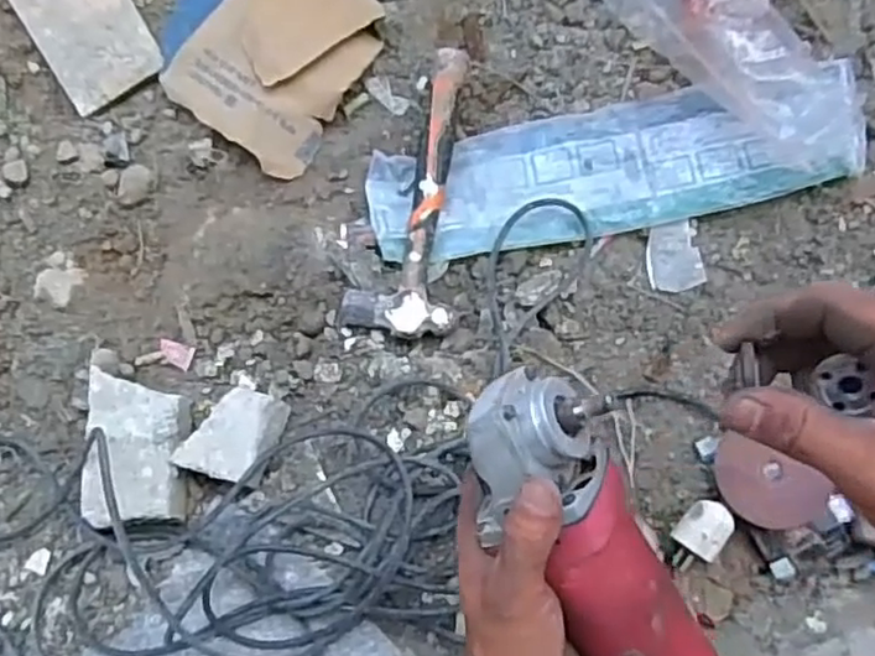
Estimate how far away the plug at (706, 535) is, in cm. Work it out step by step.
Edges: (722, 503), (689, 553)
Actual size across the view ≈ 4.7 cm
Apparent size = √((722 - 689)² + (553 - 503)²) = 60 px
Focal length ≈ 800 px
Depth = focal length · actual size / apparent size = 800 · 4.7 / 60 = 62.7 cm
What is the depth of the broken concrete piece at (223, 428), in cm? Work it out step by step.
Edges: (269, 394), (199, 474)
Actual size across the view ≈ 8.8 cm
Apparent size = √((269 - 199)² + (474 - 394)²) = 106 px
Depth = focal length · actual size / apparent size = 800 · 8.8 / 106 = 66.4 cm
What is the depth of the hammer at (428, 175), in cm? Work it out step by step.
Edges: (437, 50), (417, 338)
Actual size across the view ≈ 25.1 cm
Apparent size = √((437 - 417)² + (338 - 50)²) = 289 px
Depth = focal length · actual size / apparent size = 800 · 25.1 / 289 = 69.5 cm
